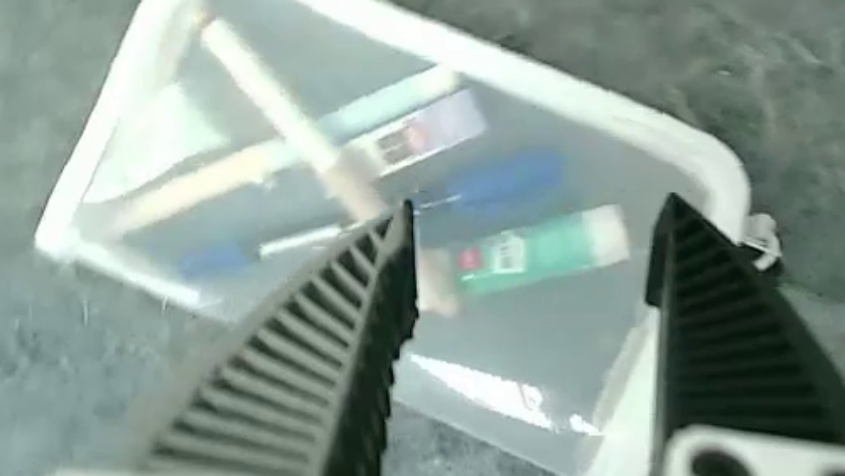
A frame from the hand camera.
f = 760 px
### Give me the width of the teal-labelled tube at (562, 247), please.
0.019 m.

### From the image, estimate how long the teal-labelled tube at (562, 247) really is.
0.062 m.

